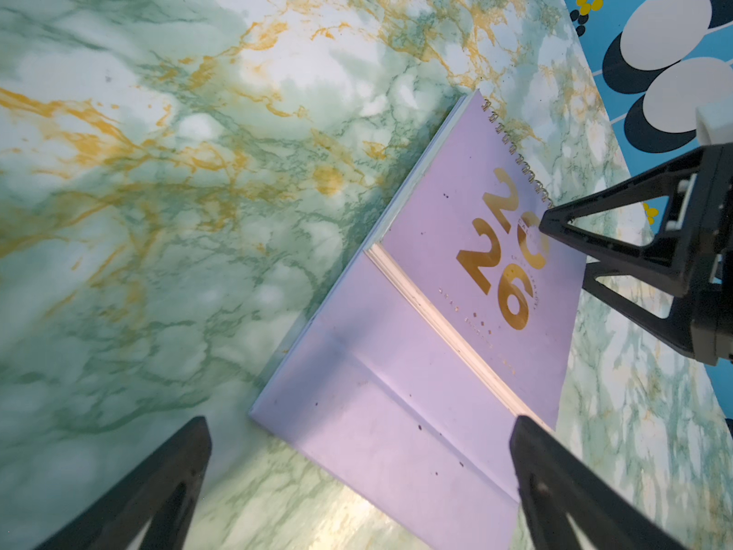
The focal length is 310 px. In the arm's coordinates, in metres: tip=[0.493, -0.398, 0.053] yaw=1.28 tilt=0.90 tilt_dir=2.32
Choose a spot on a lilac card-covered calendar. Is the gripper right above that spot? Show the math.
Lilac card-covered calendar: at (429, 350)
Where the gripper would land: (315, 416)
Offset right in the image ~ 0.060 m
Offset up in the image ~ 0.023 m
Image right, in the arm's axes = (cos(yaw), sin(yaw)) = (cos(1.28), sin(1.28)) = (0.287, 0.958)
Image up, in the arm's axes = (-sin(yaw), cos(yaw)) = (-0.958, 0.287)
Move = offset right * image right + offset up * image up = 0.060 * (0.287, 0.958) + 0.023 * (-0.958, 0.287) = (-0.005, 0.064) m
Target = tip + move = (0.493, -0.398) + (-0.005, 0.064) = (0.488, -0.334) m
Length of the move = sqrt((-0.005)**2 + 0.064**2) = 0.064 m
Lined up (within 0.02 m)? 0.064 >= 0.02, so no
